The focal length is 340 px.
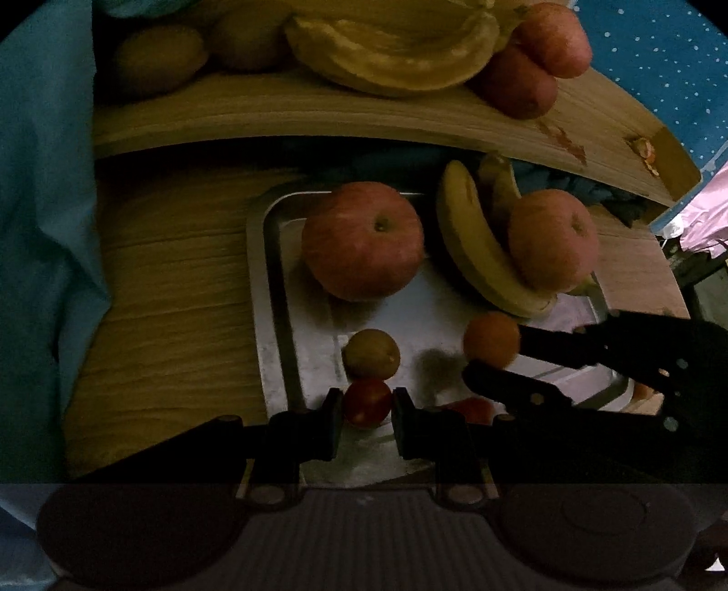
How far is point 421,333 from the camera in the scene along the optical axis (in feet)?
0.680

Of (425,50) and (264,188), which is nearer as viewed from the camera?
(425,50)

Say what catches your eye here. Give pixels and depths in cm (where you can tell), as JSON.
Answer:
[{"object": "cherry tomato", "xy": [366, 401], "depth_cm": 15.7}, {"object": "blue dotted wall", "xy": [660, 58]}, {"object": "raised wooden shelf", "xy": [281, 123], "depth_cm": 16.7}, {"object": "metal tray", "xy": [269, 291], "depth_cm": 17.4}, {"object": "wooden table", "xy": [173, 281], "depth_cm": 17.9}]

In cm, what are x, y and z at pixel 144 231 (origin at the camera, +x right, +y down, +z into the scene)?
(-14.8, -5.7, 18.4)

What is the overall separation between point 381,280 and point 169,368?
0.409 ft

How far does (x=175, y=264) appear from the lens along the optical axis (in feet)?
0.599

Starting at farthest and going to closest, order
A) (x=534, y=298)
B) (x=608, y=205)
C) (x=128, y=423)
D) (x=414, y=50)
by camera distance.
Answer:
(x=608, y=205)
(x=534, y=298)
(x=414, y=50)
(x=128, y=423)

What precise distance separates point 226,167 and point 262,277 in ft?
0.359

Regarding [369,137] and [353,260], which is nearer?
[353,260]

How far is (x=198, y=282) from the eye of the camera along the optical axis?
183 millimetres

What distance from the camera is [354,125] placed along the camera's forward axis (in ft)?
0.588

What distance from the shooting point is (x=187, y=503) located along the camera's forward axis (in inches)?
1.96

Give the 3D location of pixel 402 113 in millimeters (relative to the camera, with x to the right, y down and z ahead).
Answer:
(24, -132, 190)

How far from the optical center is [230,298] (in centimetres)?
18.5

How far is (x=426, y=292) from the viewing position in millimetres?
218

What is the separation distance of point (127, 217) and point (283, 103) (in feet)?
0.430

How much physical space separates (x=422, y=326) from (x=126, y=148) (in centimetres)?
21.5

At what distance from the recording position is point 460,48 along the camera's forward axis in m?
0.162
